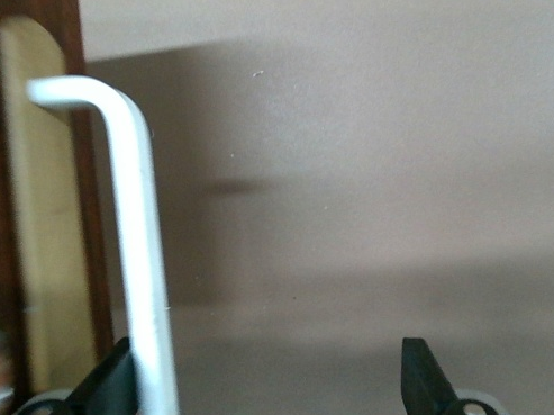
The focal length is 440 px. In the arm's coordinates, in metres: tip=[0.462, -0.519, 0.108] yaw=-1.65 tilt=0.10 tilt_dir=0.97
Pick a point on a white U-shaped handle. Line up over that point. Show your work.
White U-shaped handle: at (63, 91)
Where the gripper would land: (301, 273)
Error right in the picture ≈ -0.062 m
Error up in the picture ≈ 0.094 m
Picture right, in the arm's axes = (cos(yaw), sin(yaw)) = (cos(-1.65), sin(-1.65)) = (-0.079, -0.997)
Picture up, in the arm's axes = (-sin(yaw), cos(yaw)) = (0.997, -0.079)
Move = error right × picture right + error up × picture up = -0.062 × (-0.079, -0.997) + 0.094 × (0.997, -0.079) = (0.099, 0.054) m
Goal = tip + move = (0.462, -0.519) + (0.099, 0.054) = (0.561, -0.465) m
Distance to move = √(0.099² + 0.054²) = 0.113 m
Lined up to begin with (within 0.02 m)? 0.113 ≥ 0.02, so no
